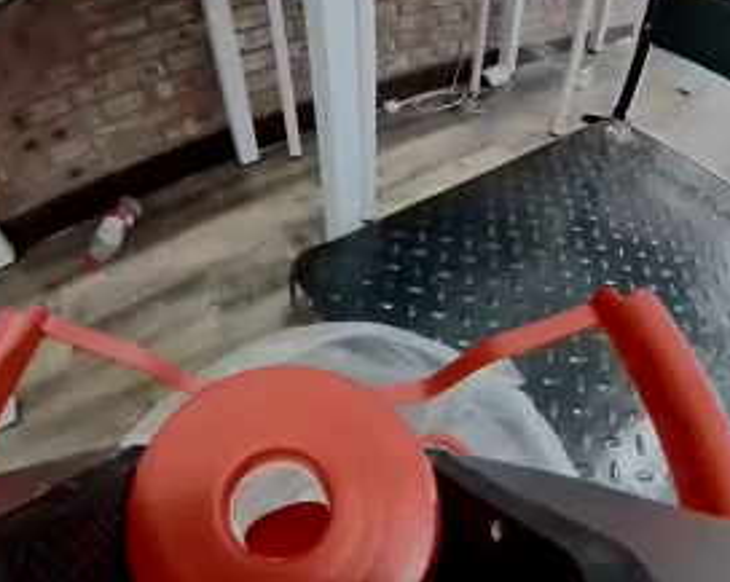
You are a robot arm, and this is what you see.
what is distance of point [79, 443] to the camera
(Unit: cm)
57.8

Compute the depth of point [594, 468] in camera coordinates. (Unit: cm)
40.8

Give the 3D distance separating point [280, 309] and point [591, 189]. (Unit: cm)
62.7

In three-dimensional space, how far apart are point [572, 12] and point [411, 148] (cm)?
127.1

